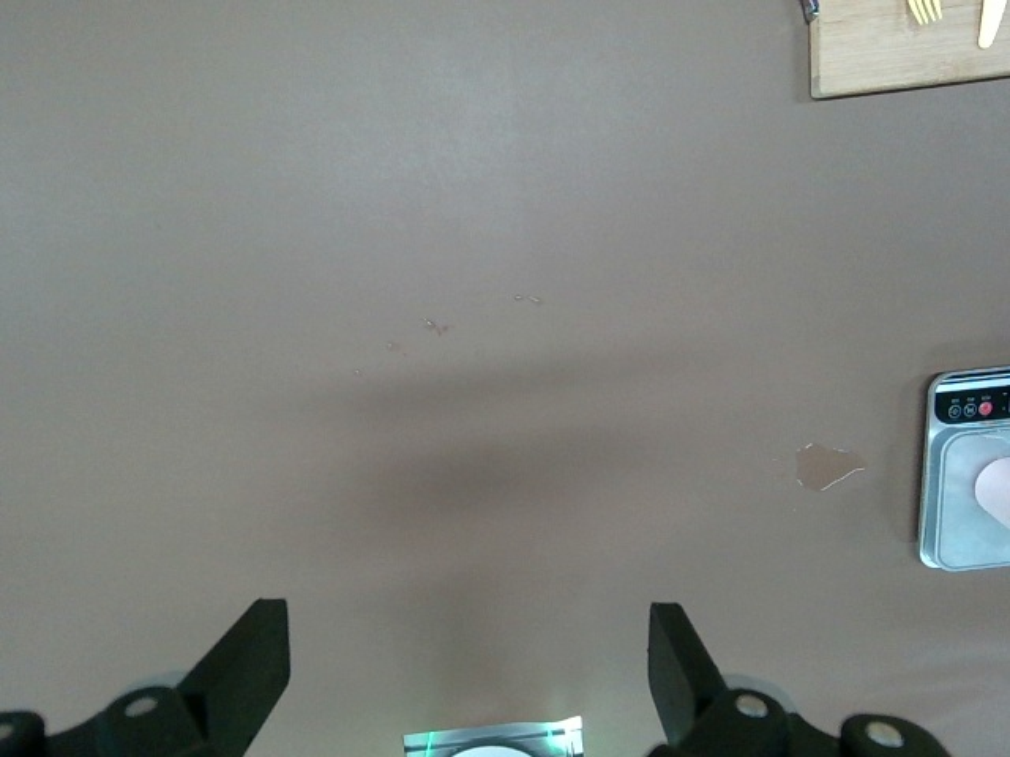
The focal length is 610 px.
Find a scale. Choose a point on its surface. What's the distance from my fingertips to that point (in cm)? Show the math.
Where the fingertips would meet: pixel (471, 616), depth ≈ 16.4 cm
Scale: pixel (966, 461), depth ≈ 56.5 cm
Ahead = object depth - fingertip depth = 56.5 - 16.4 = 40.1 cm
Right of the fingertips ≈ 43.7 cm
Down from the fingertips ≈ 0.9 cm
Total distance = √(ahead² + right² + down²) = √(40.1² + 43.7² + 0.9²) = 59.3 cm
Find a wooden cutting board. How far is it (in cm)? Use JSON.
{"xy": [868, 43], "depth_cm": 49.7}
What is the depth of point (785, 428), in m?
0.586
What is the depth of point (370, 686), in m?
0.641
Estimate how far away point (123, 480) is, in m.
0.578
